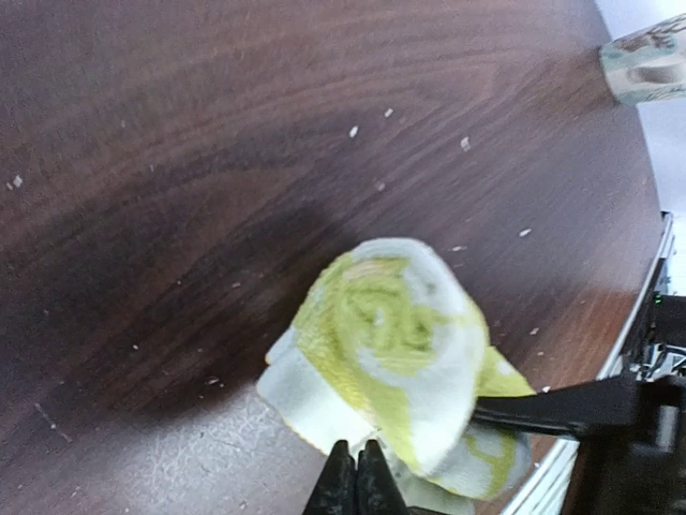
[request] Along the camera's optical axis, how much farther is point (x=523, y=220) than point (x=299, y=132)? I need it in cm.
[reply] 7
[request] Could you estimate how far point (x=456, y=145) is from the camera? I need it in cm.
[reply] 17
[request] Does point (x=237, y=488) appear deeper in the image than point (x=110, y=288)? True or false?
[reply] True.
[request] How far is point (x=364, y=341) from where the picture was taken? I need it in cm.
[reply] 10
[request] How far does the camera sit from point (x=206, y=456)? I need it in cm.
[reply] 12
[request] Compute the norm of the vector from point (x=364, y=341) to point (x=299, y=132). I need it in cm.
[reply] 8
